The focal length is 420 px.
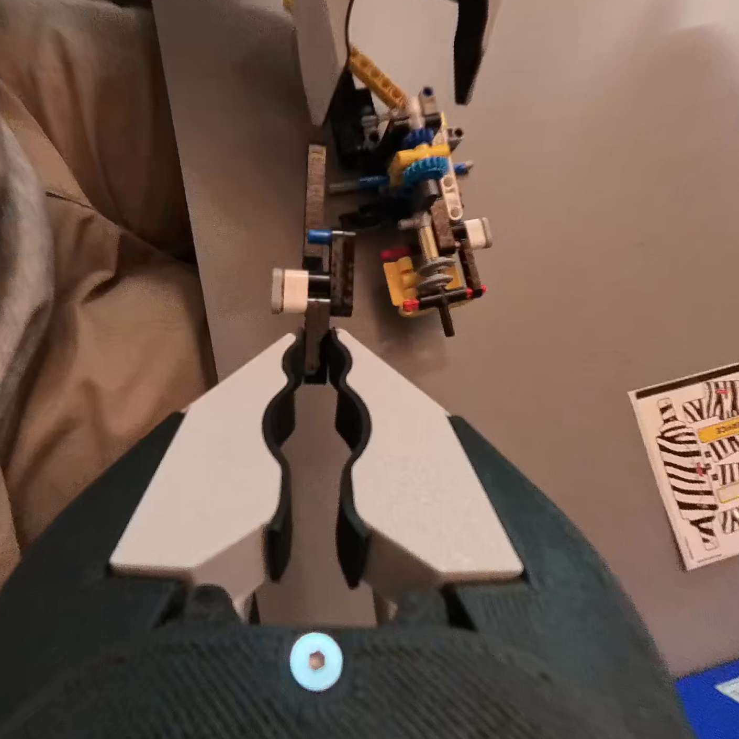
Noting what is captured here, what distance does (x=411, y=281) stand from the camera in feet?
0.748

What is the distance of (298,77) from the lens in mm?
247

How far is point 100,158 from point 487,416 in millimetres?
304

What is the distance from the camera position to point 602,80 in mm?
286

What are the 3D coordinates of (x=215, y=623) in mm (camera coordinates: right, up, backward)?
(-21, -34, -54)

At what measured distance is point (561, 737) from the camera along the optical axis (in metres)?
0.047

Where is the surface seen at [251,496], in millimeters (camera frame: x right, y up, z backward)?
(-21, -23, -73)

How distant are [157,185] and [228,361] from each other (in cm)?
16.8

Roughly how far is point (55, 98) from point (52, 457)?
0.228 metres

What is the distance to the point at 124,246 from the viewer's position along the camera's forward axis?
0.930ft

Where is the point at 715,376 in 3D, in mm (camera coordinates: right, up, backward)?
(204, -4, -281)

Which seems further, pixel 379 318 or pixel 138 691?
pixel 379 318

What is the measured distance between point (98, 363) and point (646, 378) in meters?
0.328

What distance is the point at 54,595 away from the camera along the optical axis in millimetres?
55

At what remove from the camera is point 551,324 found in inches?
10.41

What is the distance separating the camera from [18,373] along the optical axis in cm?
20.6

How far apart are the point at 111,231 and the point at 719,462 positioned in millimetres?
407

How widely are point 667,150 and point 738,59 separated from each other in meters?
0.083

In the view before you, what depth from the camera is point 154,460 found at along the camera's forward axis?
78 millimetres
